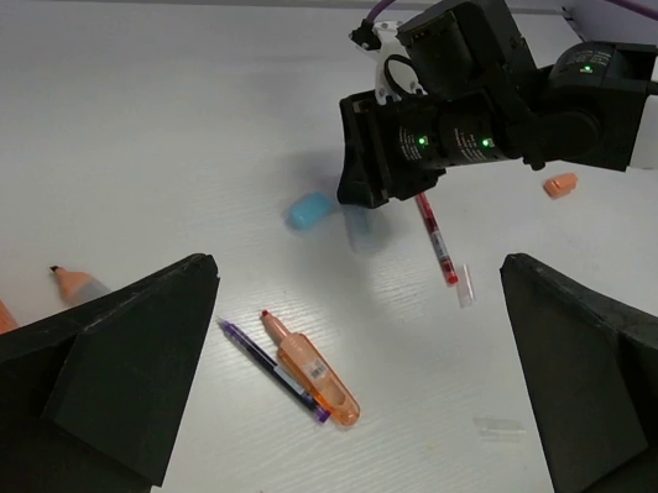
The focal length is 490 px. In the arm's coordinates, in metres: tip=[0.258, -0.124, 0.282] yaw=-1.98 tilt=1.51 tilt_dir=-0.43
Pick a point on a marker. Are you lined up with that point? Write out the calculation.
Marker: at (231, 331)
Going straight down, the gripper lands at: (255, 431)
Error right in the picture ≈ -0.030 m
Error up in the picture ≈ 0.072 m
Picture right, in the arm's axes = (cos(yaw), sin(yaw)) = (cos(-1.98), sin(-1.98)) = (-0.398, -0.917)
Picture up, in the arm's axes = (-sin(yaw), cos(yaw)) = (0.917, -0.398)
Move = error right · picture right + error up · picture up = -0.030 · (-0.398, -0.917) + 0.072 · (0.917, -0.398) = (0.078, -0.001) m
New position = tip + move = (0.258, -0.124) + (0.078, -0.001) = (0.336, -0.125) m
Length of the move = √(0.078² + (-0.001)²) = 0.078 m
Lined up (within 0.02 m)? 0.078 ≥ 0.02, so no
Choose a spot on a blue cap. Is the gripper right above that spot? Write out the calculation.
Blue cap: at (312, 208)
Going straight down, the gripper lands at: (255, 431)
Error right in the picture ≈ 0.025 m
Error up in the picture ≈ 0.198 m
Picture right, in the arm's axes = (cos(yaw), sin(yaw)) = (cos(-1.98), sin(-1.98)) = (-0.398, -0.917)
Picture up, in the arm's axes = (-sin(yaw), cos(yaw)) = (0.917, -0.398)
Move = error right · picture right + error up · picture up = 0.025 · (-0.398, -0.917) + 0.198 · (0.917, -0.398) = (0.172, -0.102) m
New position = tip + move = (0.258, -0.124) + (0.172, -0.102) = (0.430, -0.226) m
Length of the move = √(0.172² + (-0.102)²) = 0.200 m
Lined up (within 0.02 m)? 0.200 ≥ 0.02, so no
